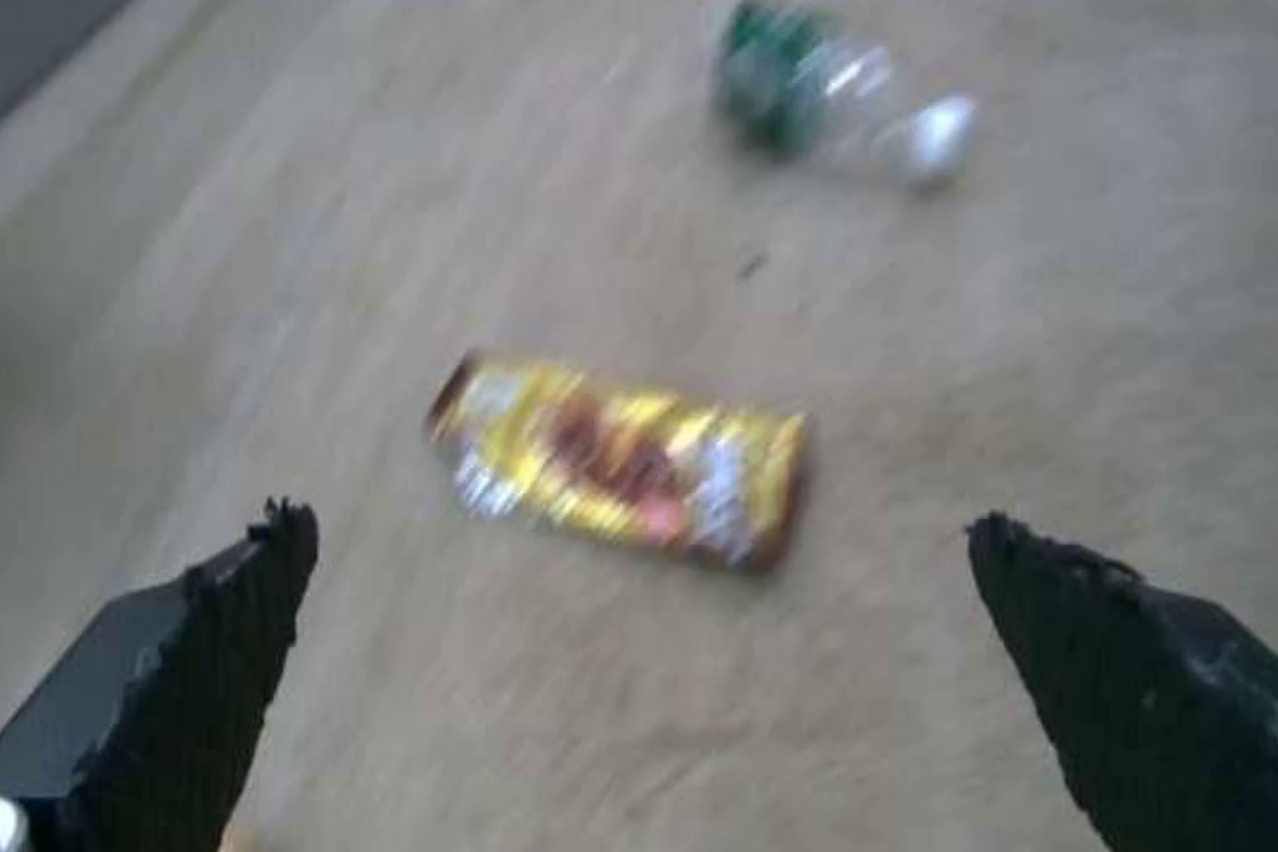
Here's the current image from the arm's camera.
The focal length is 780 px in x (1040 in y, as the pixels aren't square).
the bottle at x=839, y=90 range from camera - 47cm
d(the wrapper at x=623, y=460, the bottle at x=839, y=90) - 23cm
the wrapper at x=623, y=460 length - 21cm
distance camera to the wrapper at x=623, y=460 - 41cm
